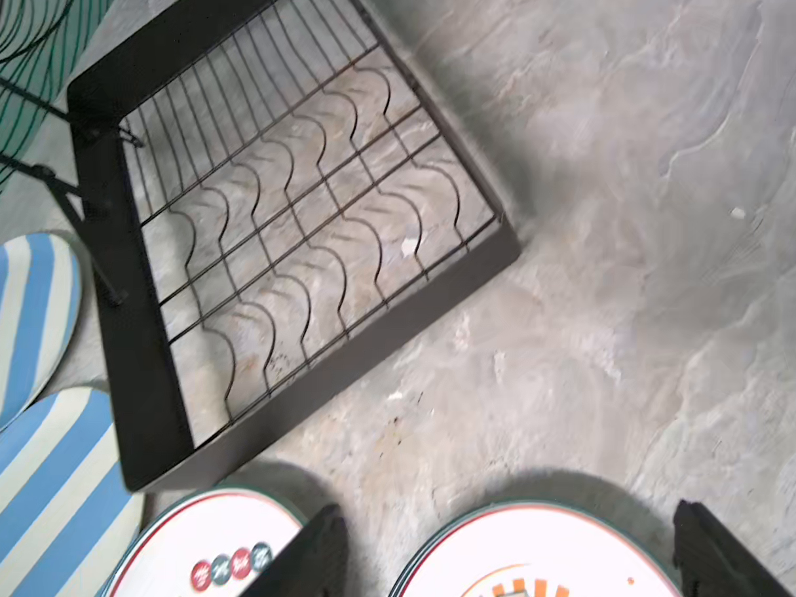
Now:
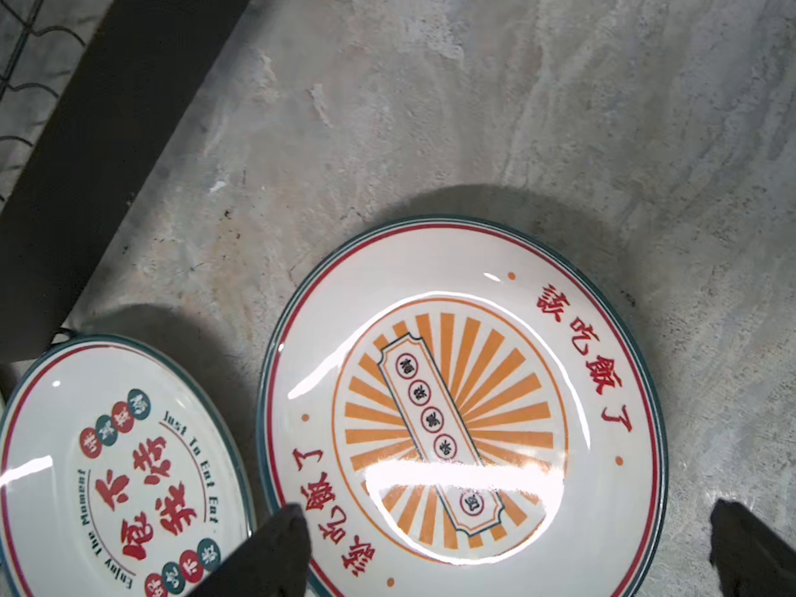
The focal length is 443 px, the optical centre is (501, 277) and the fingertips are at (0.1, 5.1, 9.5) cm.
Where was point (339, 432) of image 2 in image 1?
out of view
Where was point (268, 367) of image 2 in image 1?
[398, 590]
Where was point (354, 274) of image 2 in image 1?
[494, 524]
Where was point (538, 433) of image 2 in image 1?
out of view
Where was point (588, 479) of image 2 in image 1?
out of view
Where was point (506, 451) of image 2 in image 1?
out of view
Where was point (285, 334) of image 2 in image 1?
[421, 563]
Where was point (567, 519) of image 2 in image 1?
out of view
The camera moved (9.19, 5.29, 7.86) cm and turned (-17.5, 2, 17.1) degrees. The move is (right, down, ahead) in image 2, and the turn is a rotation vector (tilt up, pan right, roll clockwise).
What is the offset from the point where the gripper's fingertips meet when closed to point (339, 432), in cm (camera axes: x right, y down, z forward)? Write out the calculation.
In image 1: out of view, so can't triangulate
Depth: about 23.9 cm
Right of the camera: about -8.8 cm
Down from the camera: about 7.8 cm
From the fingertips = (right, down, depth) - fingertips = (-8.8, 7.8, 23.9) - (0.1, 5.1, 9.5) = (-8.9, 2.7, 14.4) cm
Between the fingers? no
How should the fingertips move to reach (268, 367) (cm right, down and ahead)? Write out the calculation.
In image 1: (398, 590)
Lens distortion: small
Without the rotation = (398, 590) rotated by (17.5, -2, -17.1) degrees = (463, 436)
Shift in x = 463 - 268 = 195 px
Pixels from centre = 463 - 501 = -38 px
Depth = (focal length * move right - pixels from centre * move ahead) / shift = (443 * 9.19 - (-38) * 7.86) / 195 = (4071.17 - (-298.68)) / 195 = 4369.85 / 195 = 22.4 cm
Right of the camera: about -11.8 cm
Down from the camera: about 4.3 cm
From the fingertips = (right, down, depth) - fingertips = (-11.8, 4.3, 22.4) - (0.1, 5.1, 9.5) = (-11.9, -0.8, 12.9) cm
Between the fingers? no
